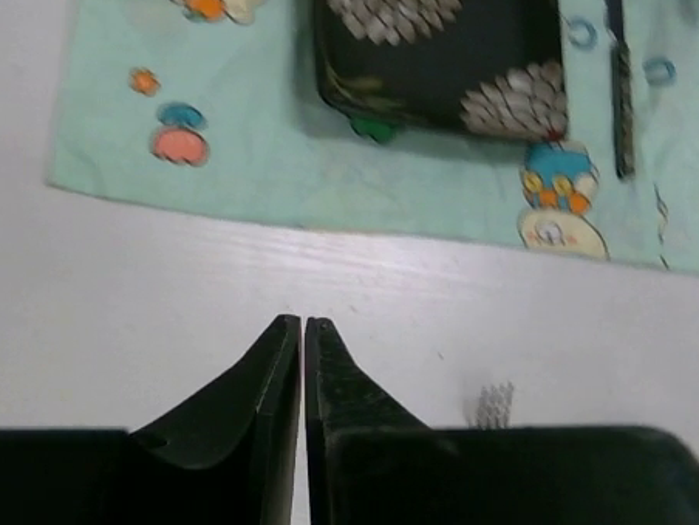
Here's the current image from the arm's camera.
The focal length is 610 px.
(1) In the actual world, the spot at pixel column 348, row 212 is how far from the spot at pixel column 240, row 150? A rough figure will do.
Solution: 79 millimeters
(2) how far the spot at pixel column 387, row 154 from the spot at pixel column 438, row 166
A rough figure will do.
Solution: 38 millimeters
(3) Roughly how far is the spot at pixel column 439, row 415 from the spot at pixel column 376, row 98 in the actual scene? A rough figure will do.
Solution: 208 millimeters
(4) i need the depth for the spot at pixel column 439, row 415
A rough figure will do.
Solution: 384 millimeters
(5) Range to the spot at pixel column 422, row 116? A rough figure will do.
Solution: 406 millimeters
